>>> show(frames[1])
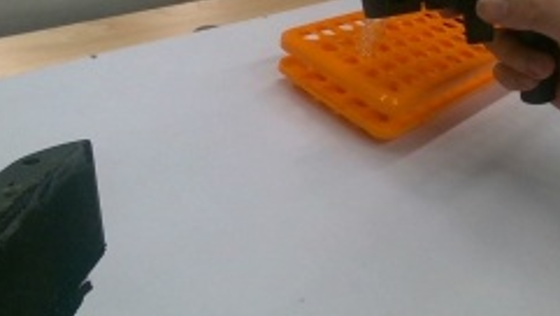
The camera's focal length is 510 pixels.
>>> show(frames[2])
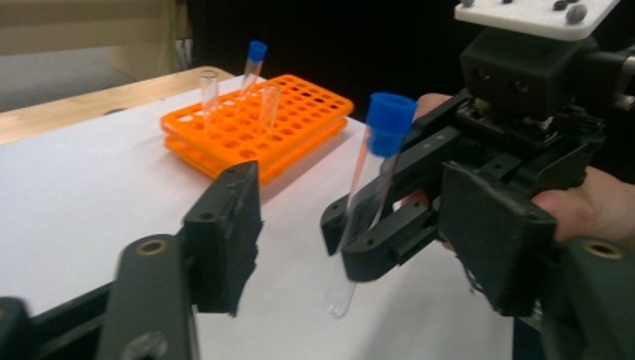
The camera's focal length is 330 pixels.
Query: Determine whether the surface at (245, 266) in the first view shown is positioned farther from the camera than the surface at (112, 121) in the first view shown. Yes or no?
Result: No
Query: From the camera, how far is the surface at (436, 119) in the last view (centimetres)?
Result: Looks like 17.1 cm.
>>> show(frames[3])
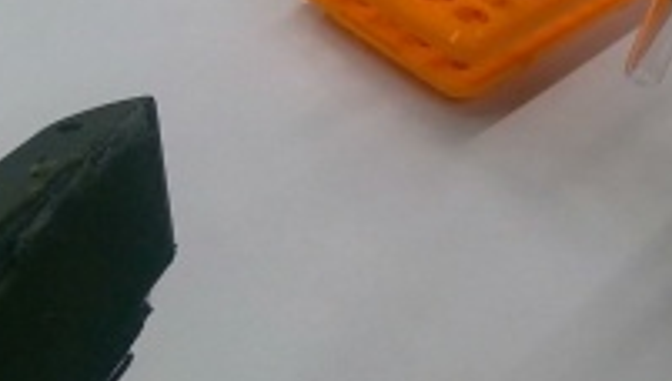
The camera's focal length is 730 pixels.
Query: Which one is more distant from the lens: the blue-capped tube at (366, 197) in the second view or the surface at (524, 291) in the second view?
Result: Looks like the blue-capped tube at (366, 197) in the second view.
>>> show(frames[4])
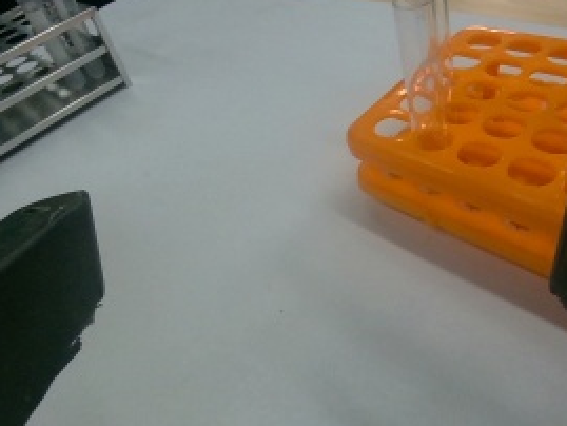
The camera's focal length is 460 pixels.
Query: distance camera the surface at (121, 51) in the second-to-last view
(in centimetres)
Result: I'd estimate 36.7 cm.
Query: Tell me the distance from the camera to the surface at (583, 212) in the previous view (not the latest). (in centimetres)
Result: Looks like 31.4 cm.
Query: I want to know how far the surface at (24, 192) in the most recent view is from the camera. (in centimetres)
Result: Estimated at 33.7 cm.
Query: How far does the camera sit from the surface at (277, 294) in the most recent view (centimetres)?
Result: Roughly 22.7 cm from the viewpoint.
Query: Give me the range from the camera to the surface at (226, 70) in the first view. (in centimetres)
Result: Close to 44.9 cm.
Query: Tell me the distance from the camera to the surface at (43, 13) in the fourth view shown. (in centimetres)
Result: It's about 35.9 cm away.
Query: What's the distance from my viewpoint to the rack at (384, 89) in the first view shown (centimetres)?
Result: It's roughly 36.5 cm from the lens.
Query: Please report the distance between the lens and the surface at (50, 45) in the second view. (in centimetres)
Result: It's 128.4 cm away.
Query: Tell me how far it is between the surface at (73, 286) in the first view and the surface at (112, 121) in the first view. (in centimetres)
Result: Close to 30.2 cm.
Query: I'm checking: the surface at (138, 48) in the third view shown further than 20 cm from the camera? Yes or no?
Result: Yes
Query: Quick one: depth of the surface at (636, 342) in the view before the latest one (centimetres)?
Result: Roughly 26.9 cm from the viewpoint.
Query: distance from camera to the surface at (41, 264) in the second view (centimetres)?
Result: The depth is 23.6 cm.
